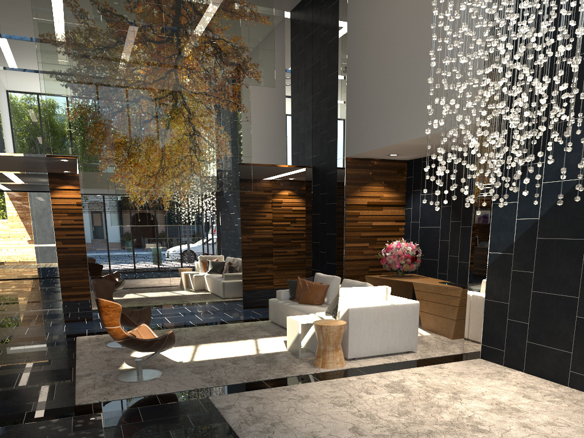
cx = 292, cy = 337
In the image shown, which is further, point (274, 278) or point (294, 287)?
point (274, 278)

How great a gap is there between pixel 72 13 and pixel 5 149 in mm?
2301

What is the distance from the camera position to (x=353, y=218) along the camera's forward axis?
8.90 meters

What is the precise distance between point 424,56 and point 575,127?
8.84 feet

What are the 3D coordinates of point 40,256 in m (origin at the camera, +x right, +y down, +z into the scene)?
(-8.36, -2.69, 16.36)

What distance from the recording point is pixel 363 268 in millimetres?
9191

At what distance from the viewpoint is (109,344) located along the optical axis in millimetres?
6919

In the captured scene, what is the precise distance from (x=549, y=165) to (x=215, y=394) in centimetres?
407

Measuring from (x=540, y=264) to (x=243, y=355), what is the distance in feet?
11.8

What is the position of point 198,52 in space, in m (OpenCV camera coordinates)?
(-1.47, -4.50, 7.78)

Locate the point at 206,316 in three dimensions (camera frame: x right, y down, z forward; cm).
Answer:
(-159, -38, 914)

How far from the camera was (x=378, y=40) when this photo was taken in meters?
7.41

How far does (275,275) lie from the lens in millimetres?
13139

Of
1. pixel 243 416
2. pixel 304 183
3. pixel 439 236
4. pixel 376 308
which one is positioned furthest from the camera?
pixel 304 183

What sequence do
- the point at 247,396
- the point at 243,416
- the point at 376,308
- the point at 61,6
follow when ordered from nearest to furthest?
1. the point at 243,416
2. the point at 247,396
3. the point at 376,308
4. the point at 61,6

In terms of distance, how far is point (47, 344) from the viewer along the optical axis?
23.1ft

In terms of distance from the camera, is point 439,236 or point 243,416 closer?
point 243,416

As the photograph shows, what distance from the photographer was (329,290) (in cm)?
762

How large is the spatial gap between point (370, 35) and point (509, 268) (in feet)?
15.0

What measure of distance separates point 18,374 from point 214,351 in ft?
7.57

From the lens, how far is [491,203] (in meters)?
5.70

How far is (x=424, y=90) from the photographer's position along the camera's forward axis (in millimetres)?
6583

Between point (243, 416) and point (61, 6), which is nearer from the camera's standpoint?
point (243, 416)
